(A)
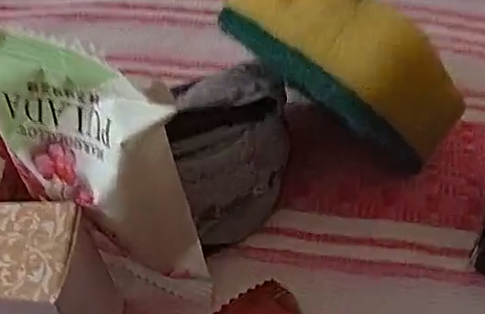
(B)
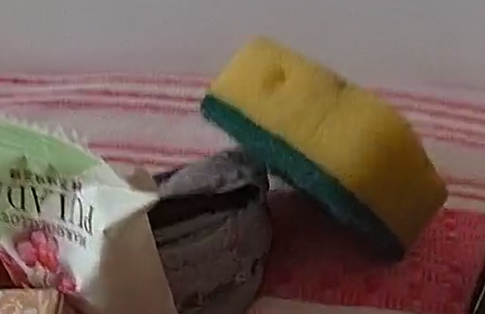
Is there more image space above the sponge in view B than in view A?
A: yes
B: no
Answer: A
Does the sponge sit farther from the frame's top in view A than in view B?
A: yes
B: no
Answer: B
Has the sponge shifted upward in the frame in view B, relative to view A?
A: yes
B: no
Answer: B
